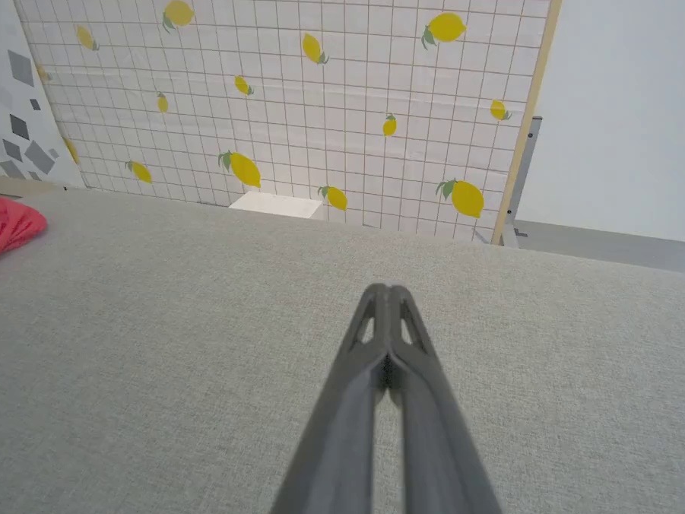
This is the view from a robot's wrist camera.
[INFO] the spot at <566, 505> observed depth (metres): 0.191
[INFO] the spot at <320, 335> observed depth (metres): 0.296
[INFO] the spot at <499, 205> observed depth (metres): 0.899
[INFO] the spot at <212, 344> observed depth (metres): 0.290
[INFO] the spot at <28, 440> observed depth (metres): 0.231
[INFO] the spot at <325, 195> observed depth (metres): 1.028
